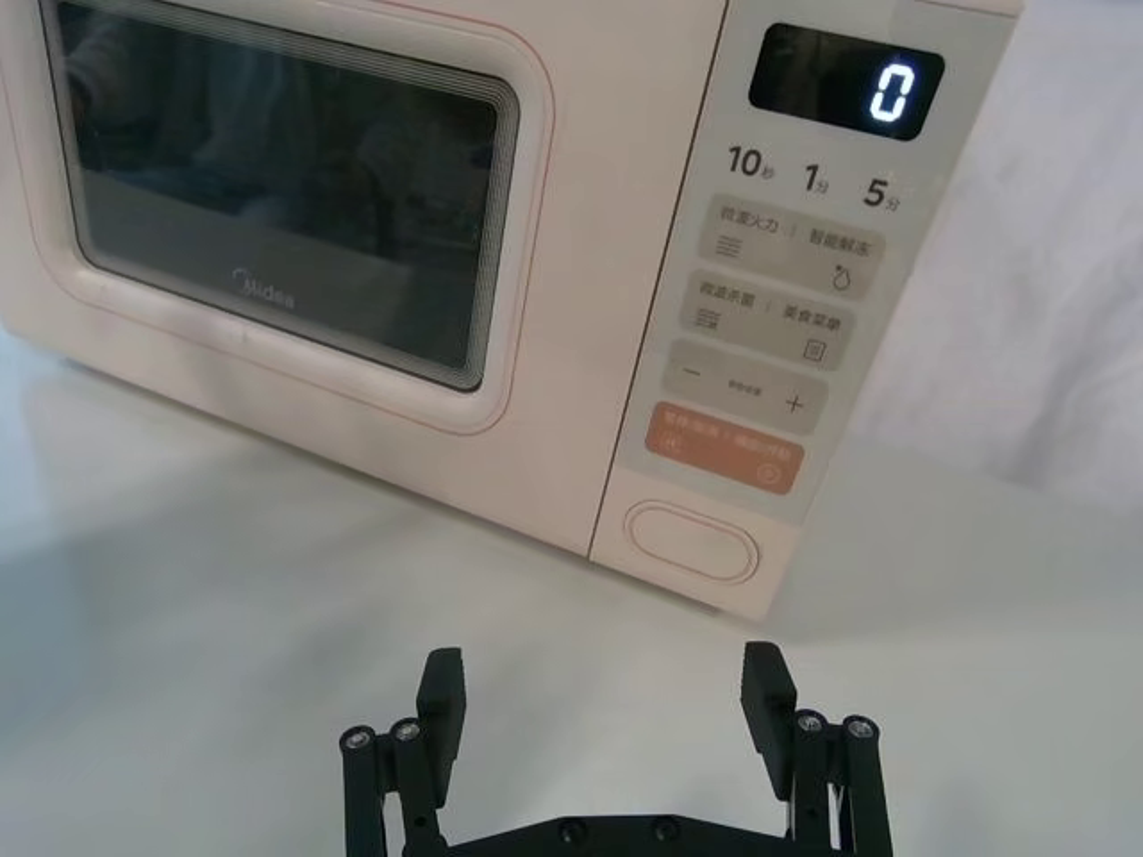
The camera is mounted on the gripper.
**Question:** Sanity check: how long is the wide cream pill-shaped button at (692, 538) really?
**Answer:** 2 in.

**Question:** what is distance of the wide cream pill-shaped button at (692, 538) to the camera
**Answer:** 12 in.

